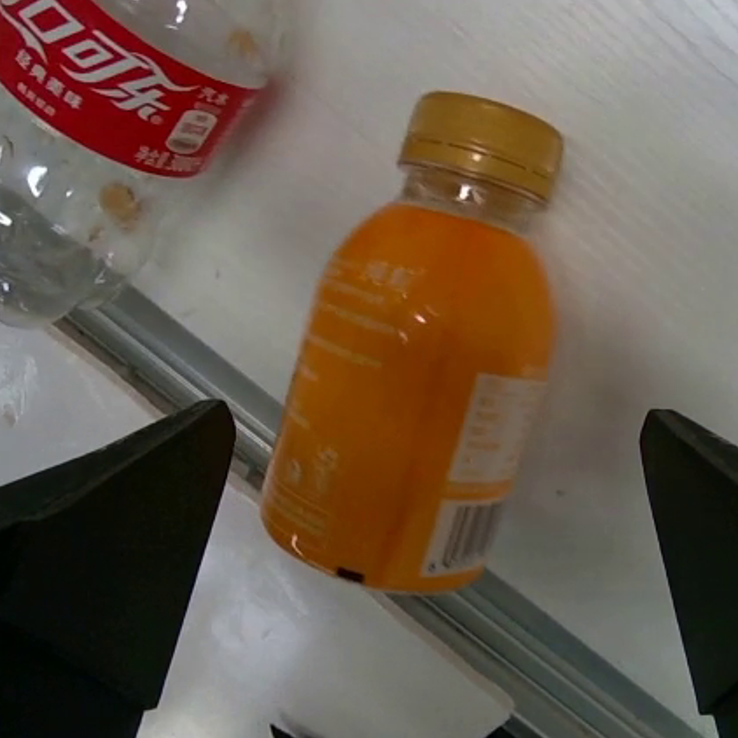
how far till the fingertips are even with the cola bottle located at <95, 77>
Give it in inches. 2.6 inches or so.
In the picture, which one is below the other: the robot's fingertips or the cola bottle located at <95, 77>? In the picture, the robot's fingertips are below the cola bottle located at <95, 77>.
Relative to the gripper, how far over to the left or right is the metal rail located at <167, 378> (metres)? Something like 0.104 metres left.
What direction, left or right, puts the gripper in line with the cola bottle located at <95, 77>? Hmm, left.
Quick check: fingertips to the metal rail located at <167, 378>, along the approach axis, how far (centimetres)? 6.8 centimetres ahead.
